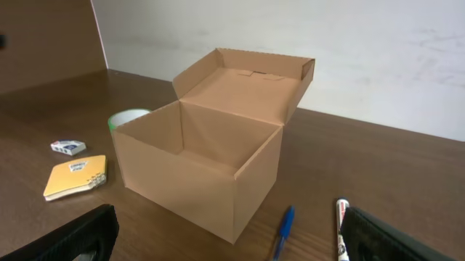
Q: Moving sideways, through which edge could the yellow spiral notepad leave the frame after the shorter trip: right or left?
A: Left
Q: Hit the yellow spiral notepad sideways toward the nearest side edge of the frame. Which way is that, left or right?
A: Left
